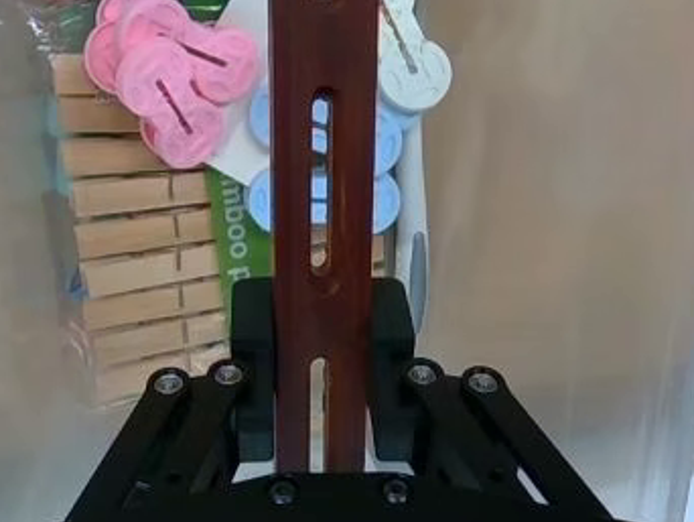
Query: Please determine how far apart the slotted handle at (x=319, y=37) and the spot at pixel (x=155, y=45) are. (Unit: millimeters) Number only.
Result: 110
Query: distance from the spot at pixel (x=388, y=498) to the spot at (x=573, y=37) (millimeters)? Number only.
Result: 257
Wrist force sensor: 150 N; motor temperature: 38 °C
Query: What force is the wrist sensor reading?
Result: The wrist force sensor reads 150 N.
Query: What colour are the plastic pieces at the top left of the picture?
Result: Pink
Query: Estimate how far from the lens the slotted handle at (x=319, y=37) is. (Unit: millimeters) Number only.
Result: 150
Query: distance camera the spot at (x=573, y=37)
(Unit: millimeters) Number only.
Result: 331
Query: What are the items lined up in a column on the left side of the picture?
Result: Wooden clothespins
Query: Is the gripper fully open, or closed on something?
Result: Closed on something
